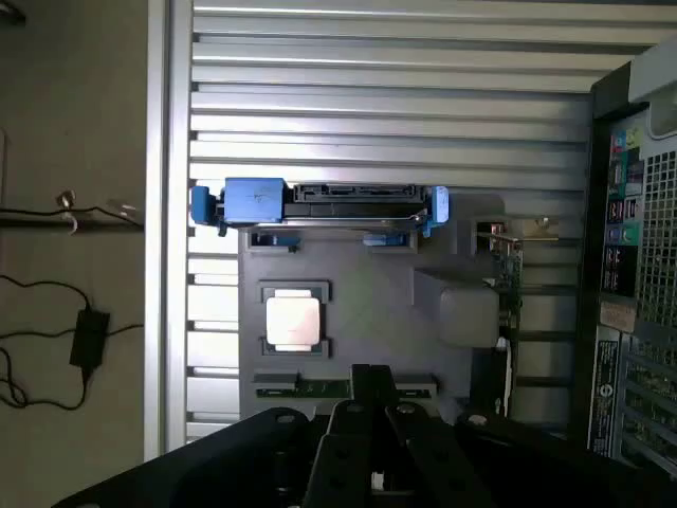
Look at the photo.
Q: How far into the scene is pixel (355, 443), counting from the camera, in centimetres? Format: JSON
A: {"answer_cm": 8.8}
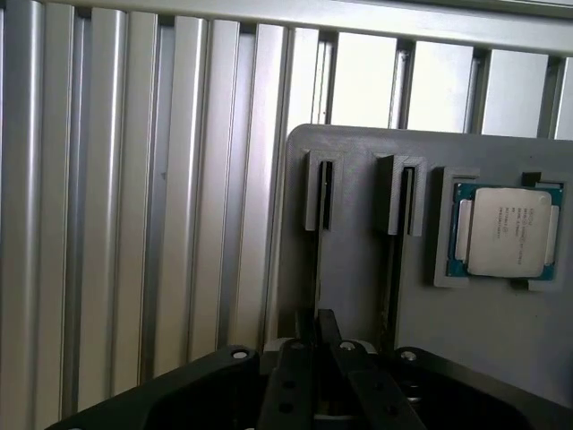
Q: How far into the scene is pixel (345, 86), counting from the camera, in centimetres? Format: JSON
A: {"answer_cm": 17.7}
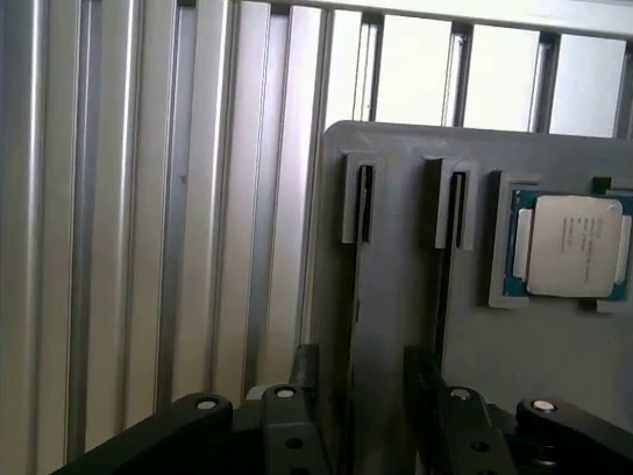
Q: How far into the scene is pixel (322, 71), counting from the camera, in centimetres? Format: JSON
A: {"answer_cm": 20.0}
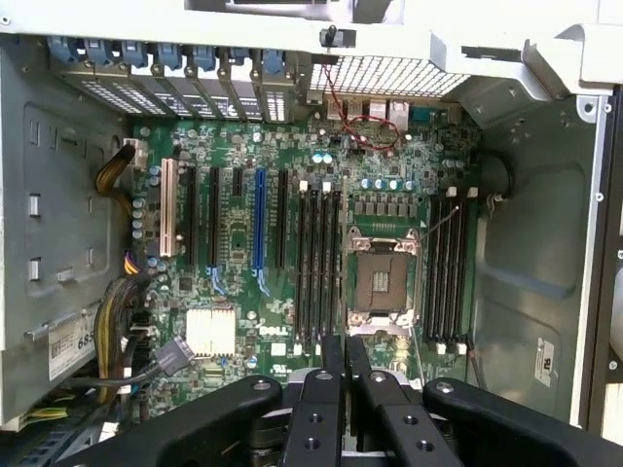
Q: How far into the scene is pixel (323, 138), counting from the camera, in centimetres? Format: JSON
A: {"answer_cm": 35.3}
